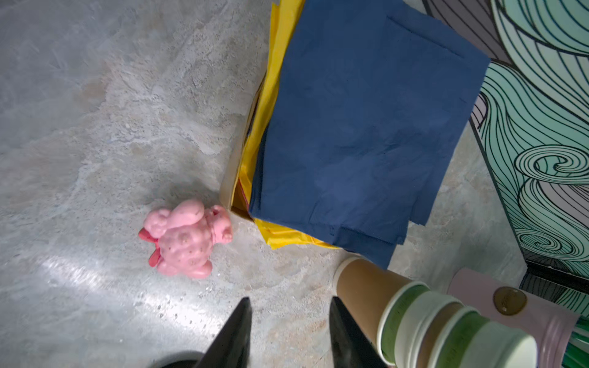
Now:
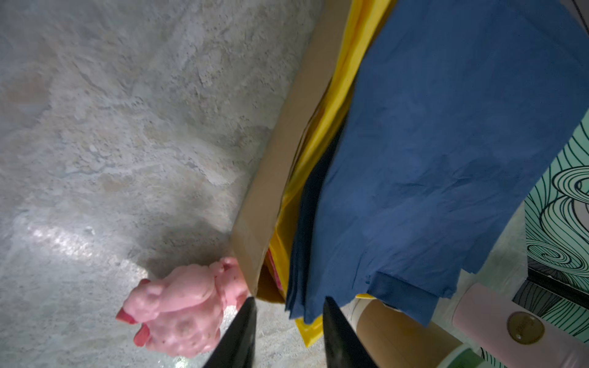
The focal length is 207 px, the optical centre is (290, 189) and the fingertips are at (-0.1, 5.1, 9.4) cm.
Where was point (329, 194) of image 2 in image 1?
[273, 139]
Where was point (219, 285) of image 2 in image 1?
[209, 221]
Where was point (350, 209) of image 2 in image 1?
[297, 158]
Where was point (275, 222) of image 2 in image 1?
[240, 164]
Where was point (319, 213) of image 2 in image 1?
[266, 150]
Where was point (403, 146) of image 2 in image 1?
[333, 116]
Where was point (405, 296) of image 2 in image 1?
[365, 244]
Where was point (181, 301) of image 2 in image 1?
[181, 218]
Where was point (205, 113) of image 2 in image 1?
[197, 105]
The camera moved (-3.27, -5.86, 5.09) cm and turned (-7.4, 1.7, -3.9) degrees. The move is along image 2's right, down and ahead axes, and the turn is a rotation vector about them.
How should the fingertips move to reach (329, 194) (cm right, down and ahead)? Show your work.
Same point in image 1: (273, 139)
Lens distortion: small
With the camera's turn undone = (273, 139) rotated by (7.4, -1.7, 3.9) degrees = (270, 108)
Parallax in y = 108 - 194 = -86 px
Pixels from centre = 108 - 189 = -81 px
Depth = (focal length · move down - pixels from centre · move ahead) / parallax = (207 · (-5.86) - (-81) · 5.09) / (-86) = (-1213.02 - (-412.29)) / (-86) = -800.73 / (-86) = 9.3 cm
Right of the camera = (x - centre x) · depth / focal length = (329 - 290) · 9.3 / 207 = 1.8 cm
Down from the camera = (y - centre y) · depth / focal length = (194 - 189) · 9.3 / 207 = 0.2 cm
Offset = (right, down, depth) - fingertips = (1.8, 0.2, 9.3) - (-0.1, 5.1, 9.4) = (1.9, -4.9, -0.1) cm
Is that point where the fingertips would close? no
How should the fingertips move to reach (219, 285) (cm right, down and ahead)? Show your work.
Same point in image 1: (209, 221)
Lens distortion: small
With the camera's turn undone = (209, 221) rotated by (7.4, -1.7, 3.9) degrees = (202, 188)
Parallax in y = 188 - 285 = -97 px
Pixels from centre = 188 - 189 = -1 px
Depth = (focal length · move down - pixels from centre · move ahead) / parallax = (207 · (-5.86) - (-1) · 5.09) / (-97) = (-1213.02 - (-5.09)) / (-97) = -1207.93 / (-97) = 12.5 cm
Right of the camera ≈ -4.3 cm
Down from the camera ≈ 5.4 cm
Offset = (right, down, depth) - fingertips = (-4.3, 5.4, 12.5) - (-0.1, 5.1, 9.4) = (-4.2, 0.3, 3.1) cm
Is that point where the fingertips would close? no
